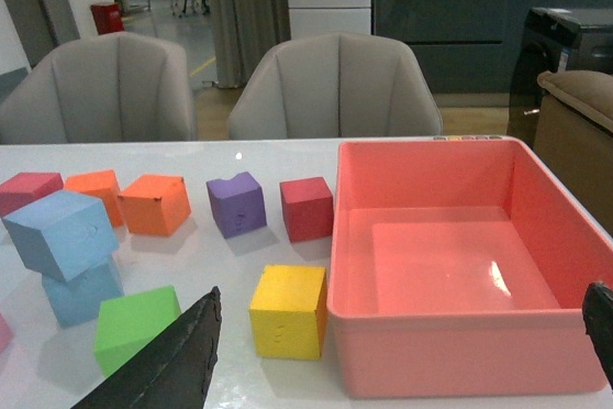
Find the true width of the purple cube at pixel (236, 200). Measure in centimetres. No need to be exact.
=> 7 cm
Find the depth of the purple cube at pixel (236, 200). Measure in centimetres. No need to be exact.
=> 56 cm
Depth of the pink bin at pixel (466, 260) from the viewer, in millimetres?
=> 526 mm
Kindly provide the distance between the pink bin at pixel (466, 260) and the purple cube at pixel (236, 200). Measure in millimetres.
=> 294 mm
